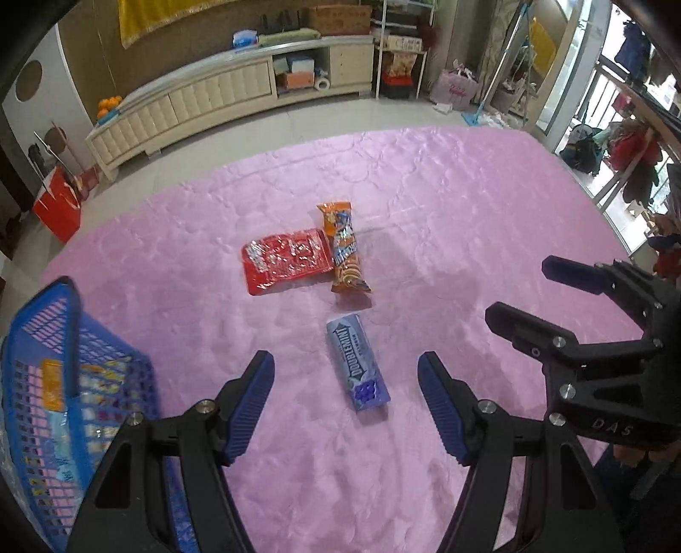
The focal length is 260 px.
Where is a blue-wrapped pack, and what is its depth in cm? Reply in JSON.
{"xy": [356, 360], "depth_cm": 19.6}
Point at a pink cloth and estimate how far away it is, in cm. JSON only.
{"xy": [459, 214], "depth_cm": 28.9}
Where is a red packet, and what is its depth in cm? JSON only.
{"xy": [277, 258], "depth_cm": 25.1}
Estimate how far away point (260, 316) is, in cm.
22.8
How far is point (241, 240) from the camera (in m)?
0.266
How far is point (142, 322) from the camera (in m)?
0.220
